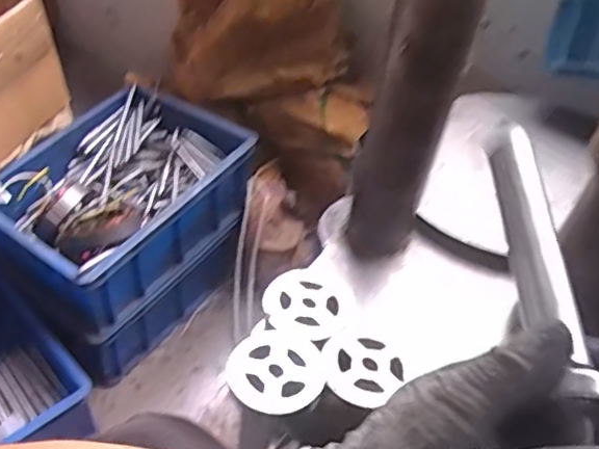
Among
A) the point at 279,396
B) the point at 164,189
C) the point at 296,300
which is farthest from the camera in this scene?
the point at 164,189

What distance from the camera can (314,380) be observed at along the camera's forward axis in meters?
0.519

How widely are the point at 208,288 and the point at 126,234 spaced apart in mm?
284

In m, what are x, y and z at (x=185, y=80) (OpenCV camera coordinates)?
(-0.224, -0.277, 1.191)

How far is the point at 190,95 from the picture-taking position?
1209 millimetres

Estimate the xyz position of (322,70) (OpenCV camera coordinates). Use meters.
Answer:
(0.033, -0.279, 1.186)

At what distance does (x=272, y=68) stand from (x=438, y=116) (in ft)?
2.307

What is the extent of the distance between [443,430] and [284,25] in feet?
3.233

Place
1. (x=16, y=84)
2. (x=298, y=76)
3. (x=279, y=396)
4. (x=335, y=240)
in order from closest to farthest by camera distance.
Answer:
(x=279, y=396) → (x=335, y=240) → (x=16, y=84) → (x=298, y=76)

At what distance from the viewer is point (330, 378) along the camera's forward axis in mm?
522

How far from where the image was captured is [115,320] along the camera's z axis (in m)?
0.923

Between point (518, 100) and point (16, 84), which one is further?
point (16, 84)

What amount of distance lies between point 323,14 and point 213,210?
41.4cm

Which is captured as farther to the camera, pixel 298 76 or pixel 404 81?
pixel 298 76

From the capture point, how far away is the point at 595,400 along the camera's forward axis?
299 mm

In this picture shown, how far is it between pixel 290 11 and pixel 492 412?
972 mm

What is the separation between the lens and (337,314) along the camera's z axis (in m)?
0.574

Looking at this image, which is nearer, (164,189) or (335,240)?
(335,240)

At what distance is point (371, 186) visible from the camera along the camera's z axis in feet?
2.082

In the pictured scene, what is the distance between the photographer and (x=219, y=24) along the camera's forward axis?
1110mm

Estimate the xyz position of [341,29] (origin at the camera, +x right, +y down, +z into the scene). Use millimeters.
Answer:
(65, -353, 1203)

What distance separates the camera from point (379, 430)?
291 mm

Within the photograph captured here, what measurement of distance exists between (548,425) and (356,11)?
39.09 inches
